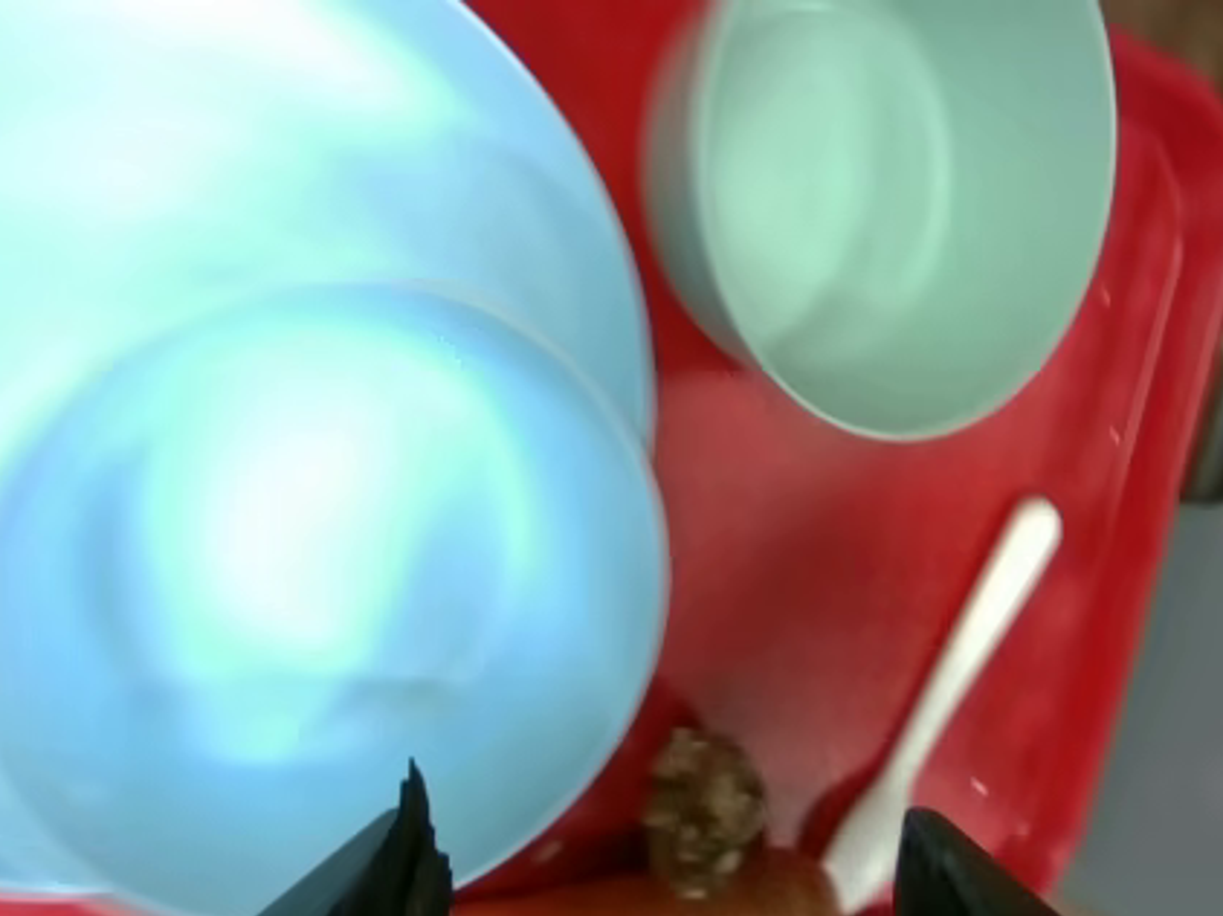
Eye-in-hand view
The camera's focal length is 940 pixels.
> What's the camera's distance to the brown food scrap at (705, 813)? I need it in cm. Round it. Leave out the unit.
25
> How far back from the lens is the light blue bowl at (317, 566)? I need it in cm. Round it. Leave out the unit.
20
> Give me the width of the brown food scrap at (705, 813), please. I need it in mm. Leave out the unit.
31
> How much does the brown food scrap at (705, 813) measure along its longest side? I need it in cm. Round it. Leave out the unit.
4
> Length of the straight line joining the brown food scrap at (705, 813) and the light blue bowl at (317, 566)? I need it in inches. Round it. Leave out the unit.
5
